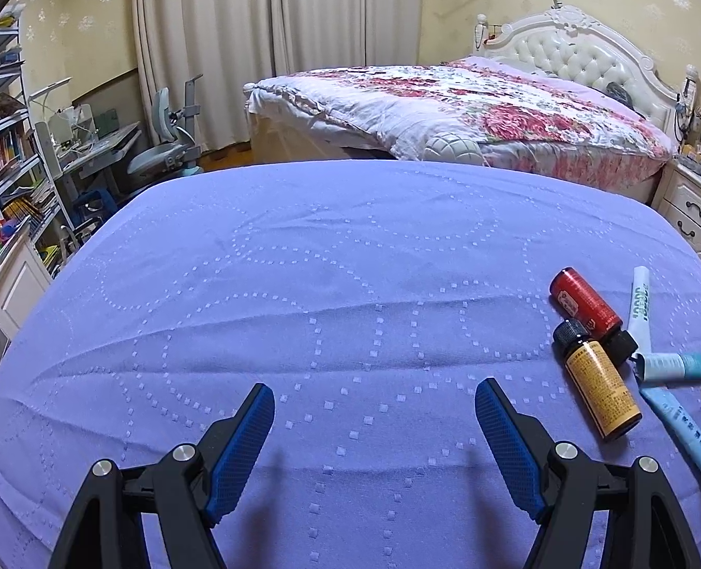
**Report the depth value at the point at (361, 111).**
I'd say 58.7 cm.

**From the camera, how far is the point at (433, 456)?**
Estimated at 11.8 cm.

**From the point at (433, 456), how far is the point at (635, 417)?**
Best guess: 10.2 cm.

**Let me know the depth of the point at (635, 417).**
9.3 cm.

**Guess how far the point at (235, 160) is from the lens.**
Looks like 232.9 cm.

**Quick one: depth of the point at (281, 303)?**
It's 19.5 cm away.

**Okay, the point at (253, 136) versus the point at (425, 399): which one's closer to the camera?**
The point at (425, 399).

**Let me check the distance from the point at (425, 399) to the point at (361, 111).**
It's about 60.8 cm.

